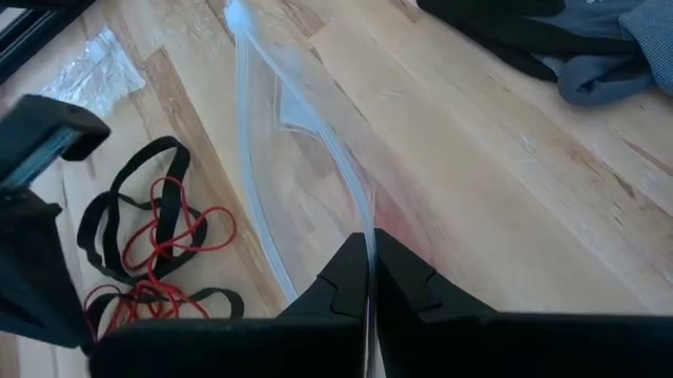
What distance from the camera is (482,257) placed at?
0.701 feet

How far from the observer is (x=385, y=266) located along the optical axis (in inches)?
3.09

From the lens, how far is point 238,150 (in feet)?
1.019

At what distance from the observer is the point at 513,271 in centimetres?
20.5

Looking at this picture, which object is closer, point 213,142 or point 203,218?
point 203,218

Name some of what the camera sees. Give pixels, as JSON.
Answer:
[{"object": "clear plastic bag", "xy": [306, 138]}]

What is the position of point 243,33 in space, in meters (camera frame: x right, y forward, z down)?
(-0.095, 0.360, -0.165)

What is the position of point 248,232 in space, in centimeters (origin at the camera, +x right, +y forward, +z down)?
(-6.9, 27.9, 3.6)

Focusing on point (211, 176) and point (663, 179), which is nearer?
point (663, 179)

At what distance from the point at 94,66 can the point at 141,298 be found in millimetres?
329

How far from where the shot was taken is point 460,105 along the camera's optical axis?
0.251 metres

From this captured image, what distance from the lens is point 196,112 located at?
1.134 feet

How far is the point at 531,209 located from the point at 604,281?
53 millimetres

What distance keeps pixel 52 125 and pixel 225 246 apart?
15.0 cm

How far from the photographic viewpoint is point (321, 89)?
11.81 inches

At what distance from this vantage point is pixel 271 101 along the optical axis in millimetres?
314

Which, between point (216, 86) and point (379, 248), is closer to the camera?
point (379, 248)

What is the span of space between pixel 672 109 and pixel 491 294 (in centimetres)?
15.4
